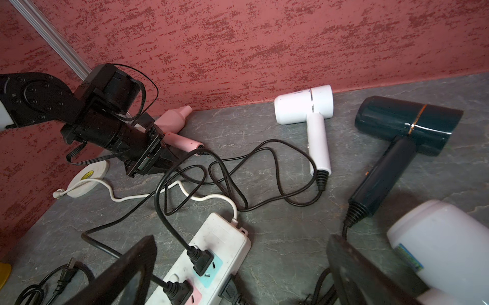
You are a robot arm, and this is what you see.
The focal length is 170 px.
Prompt: Measured horizontally, which is nearer the left border of the photo: the white blow dryer near (306, 105) or the power strip near (218, 237)?
1: the power strip 2: the white blow dryer
Response: 1

Prompt: Horizontally in the camera view, the space between the power strip near (218, 237) and the dark blow dryer near (418, 126) lies on which side of the dark blow dryer near (418, 126), right or left?
1: right 2: left
Response: 2

Prompt: From the camera's view, does putting your hand on the right side of the white blow dryer near (306, 105) and pushing move the white blow dryer near (306, 105) toward the dark blow dryer near (418, 126)?
1: no 2: yes
Response: 1

